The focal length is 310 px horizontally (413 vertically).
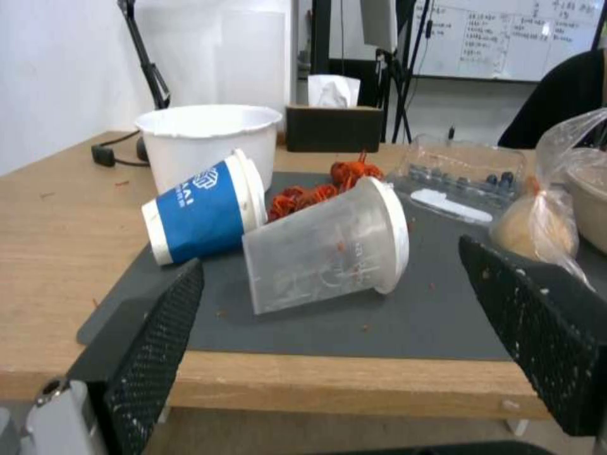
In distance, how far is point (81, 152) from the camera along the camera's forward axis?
67.8cm

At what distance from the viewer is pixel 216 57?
0.77m

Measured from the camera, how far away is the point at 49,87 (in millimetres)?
793

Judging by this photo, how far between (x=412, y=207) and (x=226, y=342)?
0.35 m

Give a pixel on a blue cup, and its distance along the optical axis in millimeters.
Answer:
[205, 211], 334 millimeters

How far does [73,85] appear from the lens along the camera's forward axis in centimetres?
79.2

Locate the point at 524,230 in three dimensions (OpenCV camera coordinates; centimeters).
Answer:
(26.2, 0.1, 35.8)

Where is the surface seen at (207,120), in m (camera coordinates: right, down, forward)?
(-0.183, -0.159, 0.592)

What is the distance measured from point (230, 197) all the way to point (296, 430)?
37.22 inches

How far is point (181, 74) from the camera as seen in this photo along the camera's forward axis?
78.6 centimetres

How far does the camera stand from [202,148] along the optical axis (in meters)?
0.41

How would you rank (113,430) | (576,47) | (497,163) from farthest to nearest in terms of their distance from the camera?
(576,47) > (497,163) > (113,430)

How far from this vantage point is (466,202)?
1.681 feet

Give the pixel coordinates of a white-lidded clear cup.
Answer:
[326, 243]

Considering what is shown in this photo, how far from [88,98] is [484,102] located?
283.9cm

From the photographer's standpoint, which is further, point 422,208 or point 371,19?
point 371,19

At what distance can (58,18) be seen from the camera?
741 millimetres

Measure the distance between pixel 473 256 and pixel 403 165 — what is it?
0.53 m

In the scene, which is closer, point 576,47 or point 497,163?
point 497,163
